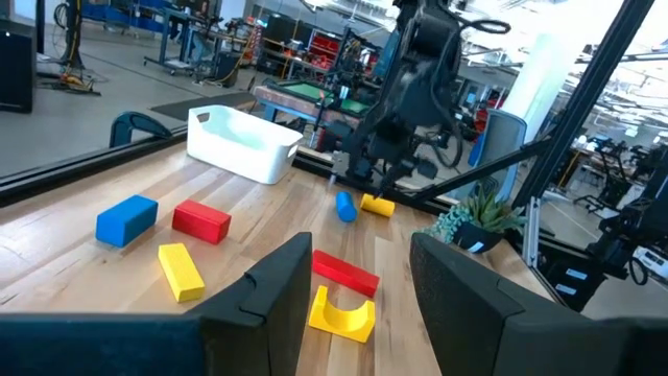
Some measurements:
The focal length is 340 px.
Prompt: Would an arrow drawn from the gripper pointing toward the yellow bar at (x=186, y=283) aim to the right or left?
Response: left

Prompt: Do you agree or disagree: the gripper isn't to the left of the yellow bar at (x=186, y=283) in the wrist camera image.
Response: agree

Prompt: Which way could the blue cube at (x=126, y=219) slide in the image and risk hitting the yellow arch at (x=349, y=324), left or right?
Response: right

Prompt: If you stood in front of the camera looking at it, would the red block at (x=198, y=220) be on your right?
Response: yes

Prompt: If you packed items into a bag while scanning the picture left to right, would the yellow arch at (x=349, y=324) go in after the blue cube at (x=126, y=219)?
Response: yes

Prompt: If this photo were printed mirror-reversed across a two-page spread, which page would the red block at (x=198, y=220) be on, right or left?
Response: right

